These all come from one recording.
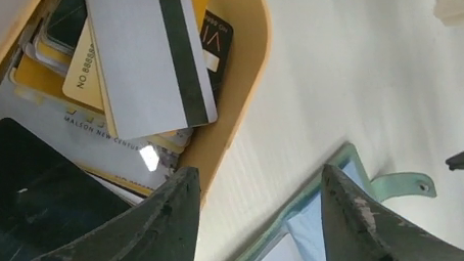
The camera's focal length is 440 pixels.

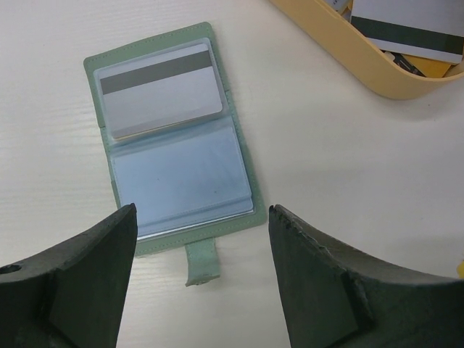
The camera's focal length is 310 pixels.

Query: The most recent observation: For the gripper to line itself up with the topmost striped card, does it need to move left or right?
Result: right
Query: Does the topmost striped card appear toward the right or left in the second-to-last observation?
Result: left
